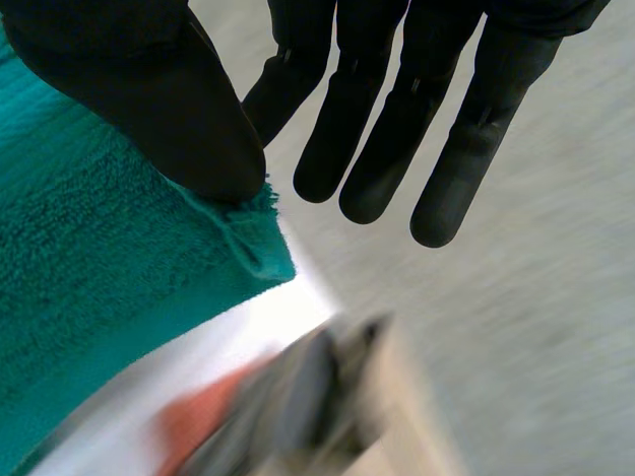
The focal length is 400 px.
Question: Depth to point (248, 368), please.
Answer: About 440 mm

Question: I need to know which of point (110, 444) and point (299, 139) is farther from the camera.
Answer: Point (299, 139)

Question: What's the camera's distance to point (417, 320)?
Answer: About 625 mm

Question: Which one is deeper in the image, point (254, 31) or point (143, 393)?
Answer: Point (254, 31)

Question: What's the depth to point (105, 401)?
Answer: About 296 mm

Question: Estimate how far point (105, 401) lies from point (110, 444) in the physical scene.
Answer: About 30 mm

